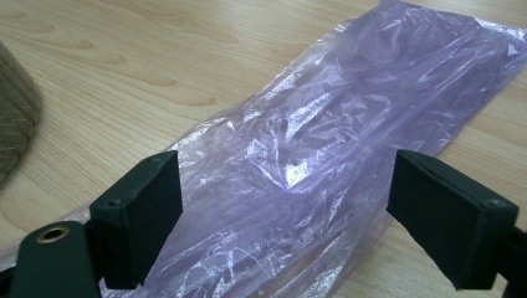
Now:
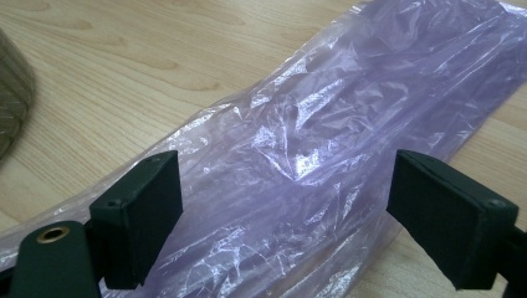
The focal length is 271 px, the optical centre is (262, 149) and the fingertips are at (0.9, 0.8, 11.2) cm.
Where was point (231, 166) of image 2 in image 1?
[226, 176]
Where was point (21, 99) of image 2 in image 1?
[28, 117]
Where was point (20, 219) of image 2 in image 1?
[28, 230]
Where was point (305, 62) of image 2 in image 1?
[293, 78]
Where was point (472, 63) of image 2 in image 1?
[450, 76]
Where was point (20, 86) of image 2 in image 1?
[27, 104]
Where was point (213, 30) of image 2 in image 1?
[208, 48]
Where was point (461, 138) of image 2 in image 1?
[440, 146]
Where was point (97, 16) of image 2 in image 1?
[99, 37]
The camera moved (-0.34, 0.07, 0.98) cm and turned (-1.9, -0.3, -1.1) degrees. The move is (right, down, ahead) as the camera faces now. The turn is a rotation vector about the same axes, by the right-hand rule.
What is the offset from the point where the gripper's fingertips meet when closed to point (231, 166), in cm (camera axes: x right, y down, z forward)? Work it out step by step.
In image 1: (226, 176)
Lens distortion: small
Without the rotation = (226, 176) rotated by (1.9, 0.3, 1.1) degrees = (227, 166)
Shift in x = 227 - 231 = -4 px, too small to triangulate
Estimated depth ≈ 12.9 cm
Right of the camera = (x - centre x) · depth / focal length = (231 - 262) · 12.9 / 271 = -1.5 cm
Down from the camera = (y - centre y) · depth / focal length = (166 - 149) · 12.9 / 271 = 0.8 cm
Offset = (right, down, depth) - fingertips = (-1.5, 0.8, 12.9) - (0.9, 0.8, 11.2) = (-2.4, 0.0, 1.7) cm
Would closing now pinch that exact spot? no
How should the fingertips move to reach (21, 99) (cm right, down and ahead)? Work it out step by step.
In image 1: (28, 117)
Lens distortion: small, but the parallax is too slight for a reliable depth
Estimated depth ≈ 14.8 cm
Right of the camera ≈ -13.3 cm
Down from the camera ≈ -2.8 cm
Offset = (right, down, depth) - fingertips = (-13.3, -2.8, 14.8) - (0.9, 0.8, 11.2) = (-14.2, -3.6, 3.6) cm
Would closing now pinch that exact spot? no
